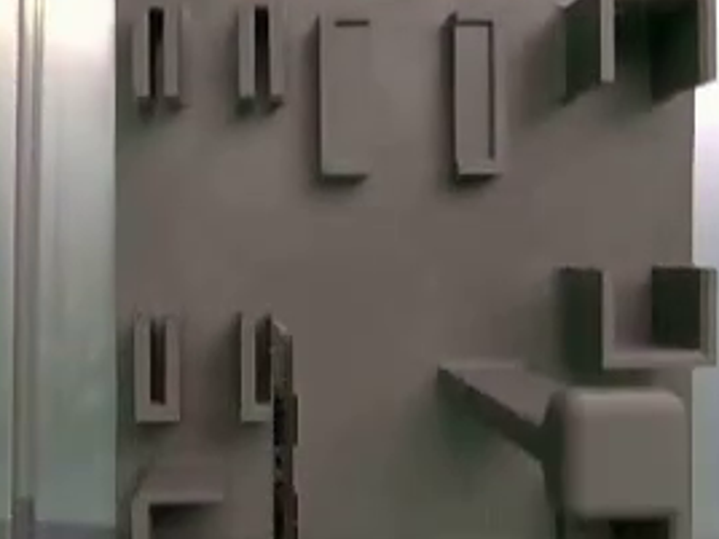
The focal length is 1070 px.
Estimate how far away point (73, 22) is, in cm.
38.7
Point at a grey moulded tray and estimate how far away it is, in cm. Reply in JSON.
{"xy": [422, 170], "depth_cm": 38.1}
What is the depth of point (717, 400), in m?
0.388
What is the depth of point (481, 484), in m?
0.383
